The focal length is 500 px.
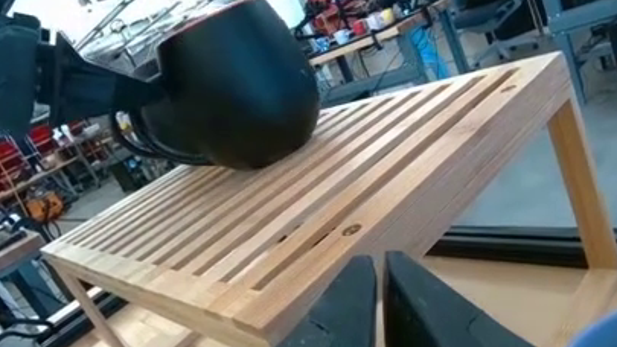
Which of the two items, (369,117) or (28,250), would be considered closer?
(369,117)

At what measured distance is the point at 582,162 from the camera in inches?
12.30

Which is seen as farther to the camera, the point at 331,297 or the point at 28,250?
the point at 28,250

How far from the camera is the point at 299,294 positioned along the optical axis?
0.170 metres

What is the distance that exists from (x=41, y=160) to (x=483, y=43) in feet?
12.600

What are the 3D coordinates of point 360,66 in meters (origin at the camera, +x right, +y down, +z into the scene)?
(0.370, -0.755, 3.530)

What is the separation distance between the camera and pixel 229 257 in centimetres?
22.6

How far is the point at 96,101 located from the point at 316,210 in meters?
0.193

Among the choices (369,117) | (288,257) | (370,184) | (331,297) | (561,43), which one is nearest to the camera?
(331,297)

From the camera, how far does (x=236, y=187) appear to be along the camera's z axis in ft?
1.139

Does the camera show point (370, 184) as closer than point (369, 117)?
Yes

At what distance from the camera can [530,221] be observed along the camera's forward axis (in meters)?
1.935

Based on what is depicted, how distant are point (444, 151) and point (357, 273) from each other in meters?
0.157

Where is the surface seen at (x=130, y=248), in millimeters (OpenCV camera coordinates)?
(-115, 49, 323)

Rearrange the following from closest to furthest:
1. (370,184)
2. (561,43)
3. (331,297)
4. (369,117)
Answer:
(331,297)
(370,184)
(369,117)
(561,43)

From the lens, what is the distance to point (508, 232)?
1.394 ft

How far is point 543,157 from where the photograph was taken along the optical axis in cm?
236.3

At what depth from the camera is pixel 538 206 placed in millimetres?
2017

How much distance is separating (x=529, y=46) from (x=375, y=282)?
438.6 centimetres

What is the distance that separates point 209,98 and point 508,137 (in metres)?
0.196

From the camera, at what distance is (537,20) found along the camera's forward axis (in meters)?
3.825

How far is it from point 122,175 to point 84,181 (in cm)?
39.2

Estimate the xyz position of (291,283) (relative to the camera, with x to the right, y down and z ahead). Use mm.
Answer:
(-6, 40, 178)
